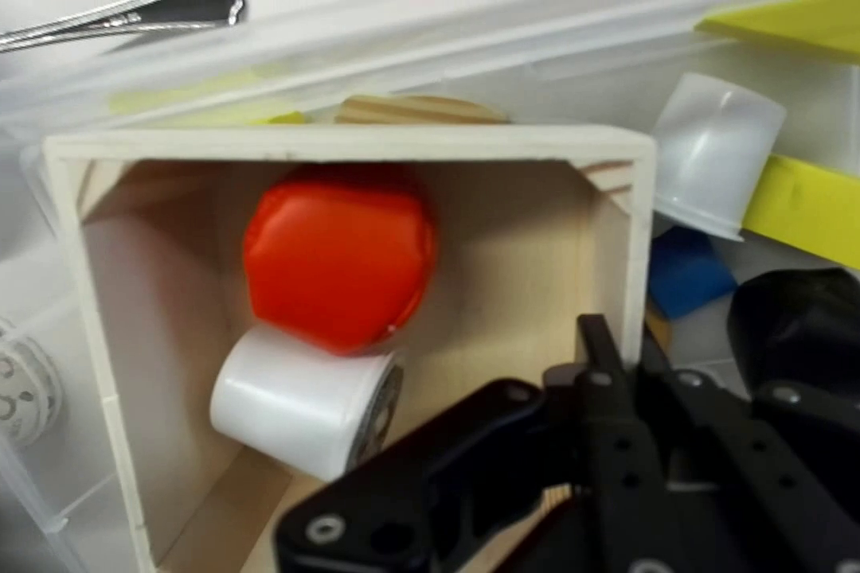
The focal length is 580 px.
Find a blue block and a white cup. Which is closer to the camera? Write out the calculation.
Blue block: at (686, 270), depth ≈ 23.5 cm
White cup: at (299, 401), depth ≈ 17.4 cm
Comparison: 17.4 < 23.5
Closer to the camera: white cup
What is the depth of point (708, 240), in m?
0.23
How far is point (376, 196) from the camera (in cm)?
15.9
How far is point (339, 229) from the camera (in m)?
0.16
